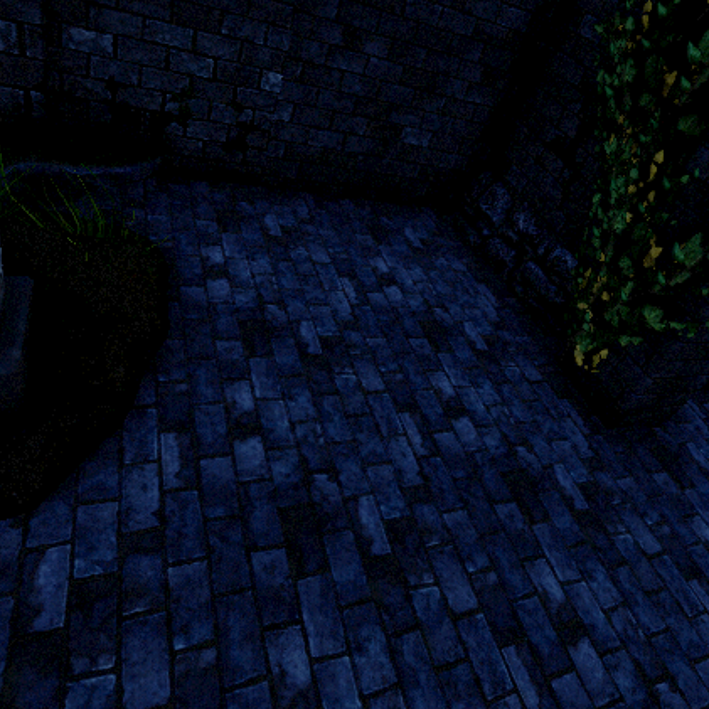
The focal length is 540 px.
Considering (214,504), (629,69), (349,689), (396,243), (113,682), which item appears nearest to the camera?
(113,682)

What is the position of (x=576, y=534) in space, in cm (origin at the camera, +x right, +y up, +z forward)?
(143, -113, 344)

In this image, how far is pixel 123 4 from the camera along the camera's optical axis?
4022 millimetres

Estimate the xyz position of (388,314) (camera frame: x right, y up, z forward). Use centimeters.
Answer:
(30, 36, 453)

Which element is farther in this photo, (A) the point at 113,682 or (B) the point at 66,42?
(B) the point at 66,42

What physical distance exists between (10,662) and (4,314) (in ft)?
5.00

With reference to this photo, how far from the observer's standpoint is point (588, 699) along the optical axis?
275 centimetres

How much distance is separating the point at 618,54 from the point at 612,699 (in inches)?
174

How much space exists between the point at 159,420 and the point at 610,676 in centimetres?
278

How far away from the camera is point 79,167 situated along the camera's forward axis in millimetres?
4380

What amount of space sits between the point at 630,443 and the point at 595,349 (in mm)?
788

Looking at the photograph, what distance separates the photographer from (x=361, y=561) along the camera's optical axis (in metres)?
2.95

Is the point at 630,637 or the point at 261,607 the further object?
the point at 630,637

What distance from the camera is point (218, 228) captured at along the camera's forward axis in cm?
473

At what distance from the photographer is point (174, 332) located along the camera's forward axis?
373 centimetres

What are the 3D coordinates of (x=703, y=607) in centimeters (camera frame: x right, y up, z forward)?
(216, -154, 330)

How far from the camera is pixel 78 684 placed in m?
2.32

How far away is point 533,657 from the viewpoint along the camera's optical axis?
9.27ft

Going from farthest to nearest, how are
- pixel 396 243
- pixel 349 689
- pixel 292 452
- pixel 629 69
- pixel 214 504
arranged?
pixel 396 243 > pixel 629 69 > pixel 292 452 > pixel 214 504 > pixel 349 689

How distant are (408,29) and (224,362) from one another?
3466mm

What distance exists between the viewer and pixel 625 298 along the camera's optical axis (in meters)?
3.82

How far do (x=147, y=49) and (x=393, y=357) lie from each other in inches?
125

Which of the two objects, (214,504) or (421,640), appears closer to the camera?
(421,640)
